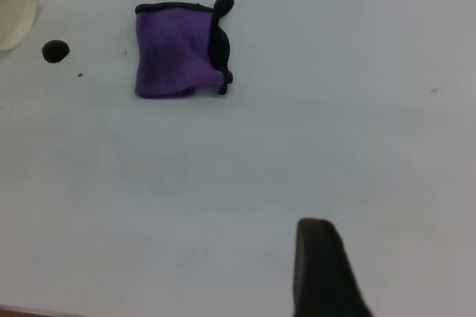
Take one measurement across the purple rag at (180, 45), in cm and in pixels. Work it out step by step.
Actual size ≈ 9.9 cm
Endpoints: (138, 45), (229, 45)
Apparent size = 229 − 138 = 91 px
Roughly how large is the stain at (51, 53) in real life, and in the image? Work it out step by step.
Actual size ≈ 2.8 cm
Endpoints: (45, 60), (63, 42)
Apparent size = √((63 − 45)² + (60 − 42)²) = 25 px
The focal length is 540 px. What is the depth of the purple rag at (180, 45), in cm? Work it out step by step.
Distance = focal length × actual size / apparent size = 540 × 9.9 / 91 = 58.7 cm
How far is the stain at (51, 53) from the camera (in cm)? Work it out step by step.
Distance = focal length × actual size / apparent size = 540 × 2.8 / 25 = 60.5 cm
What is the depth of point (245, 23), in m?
0.606
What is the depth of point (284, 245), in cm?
47.4
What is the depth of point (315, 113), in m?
0.541
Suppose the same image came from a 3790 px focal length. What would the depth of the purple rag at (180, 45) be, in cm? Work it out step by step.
Distance = focal length × actual size / apparent size = 3790 × 9.9 / 91 = 412.3 cm
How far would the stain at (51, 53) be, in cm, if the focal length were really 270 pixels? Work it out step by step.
Distance = focal length × actual size / apparent size = 270 × 2.8 / 25 = 30.2 cm
